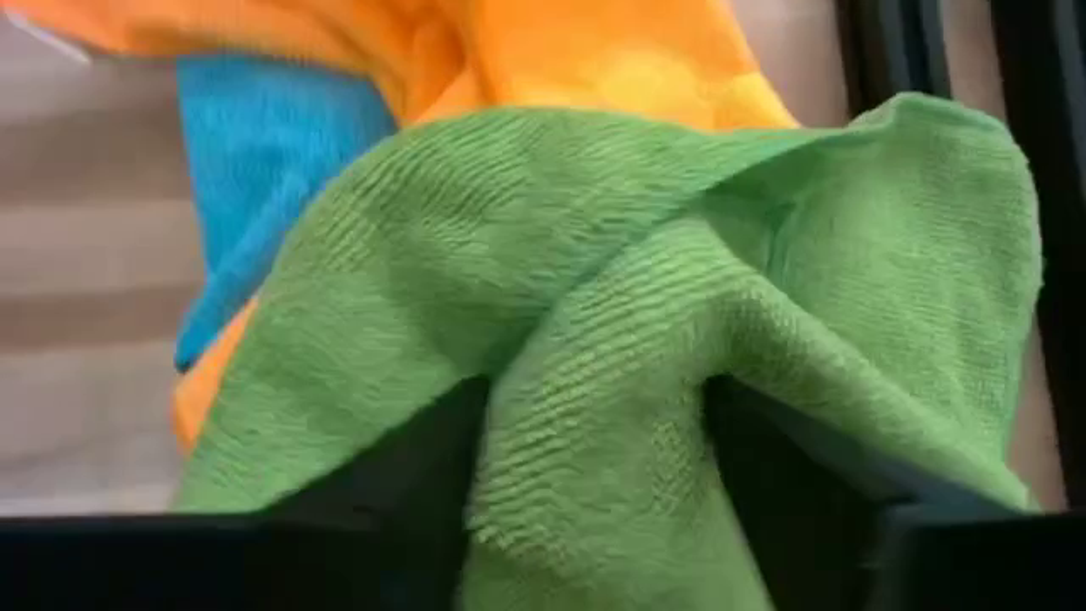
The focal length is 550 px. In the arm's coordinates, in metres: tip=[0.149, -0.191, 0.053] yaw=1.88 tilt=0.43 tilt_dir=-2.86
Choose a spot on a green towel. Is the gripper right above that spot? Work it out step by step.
Green towel: pixel (594, 364)
Going straight down, the gripper lands at: (604, 401)
Offset right in the picture ≈ -0.004 m
Offset up in the picture ≈ 0.008 m
Picture right, in the arm's axes = (cos(yaw), sin(yaw)) = (cos(1.88), sin(1.88)) = (-0.304, 0.953)
Picture up, in the arm's axes = (-sin(yaw), cos(yaw)) = (-0.953, -0.304)
Move = offset right × picture right + offset up × picture up = -0.004 × (-0.304, 0.953) + 0.008 × (-0.953, -0.304) = (-0.006, -0.006) m
Target = tip + move = (0.149, -0.191) + (-0.006, -0.006) = (0.143, -0.197) m
Length of the move = √((-0.006)² + (-0.006)²) = 0.008 m
Lined up (within 0.02 m)? 0.008 < 0.02, so yes
